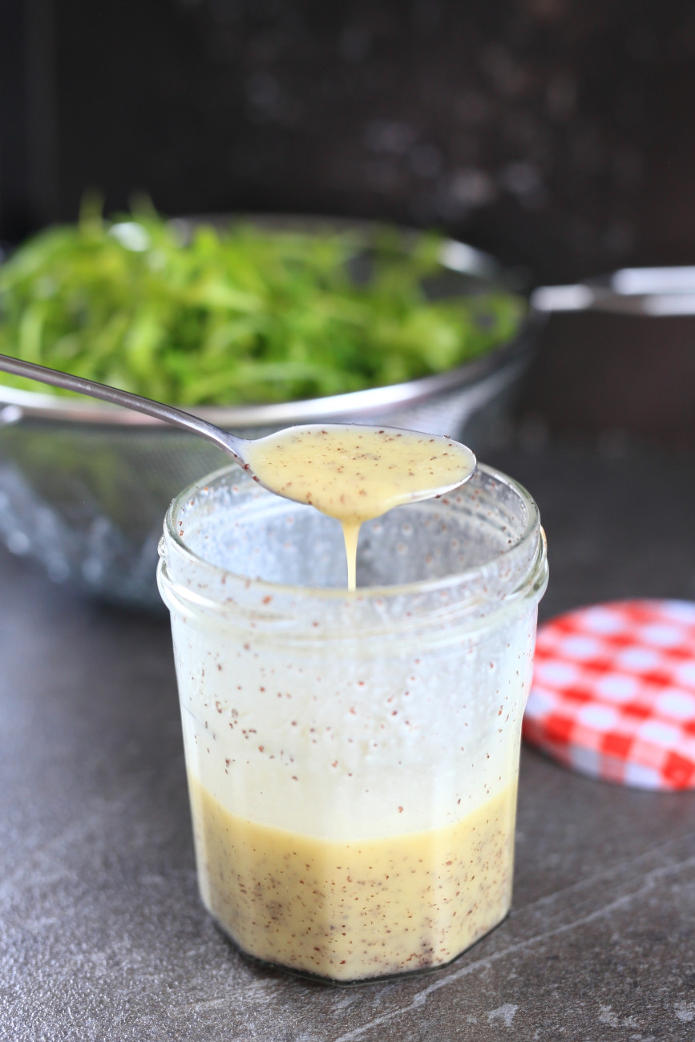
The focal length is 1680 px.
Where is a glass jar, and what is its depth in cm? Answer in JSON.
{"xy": [354, 716], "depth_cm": 35.0}
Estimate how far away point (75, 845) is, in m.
0.434
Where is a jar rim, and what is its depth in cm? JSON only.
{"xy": [365, 591], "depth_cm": 34.0}
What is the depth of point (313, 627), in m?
0.342
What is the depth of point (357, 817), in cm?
35.8
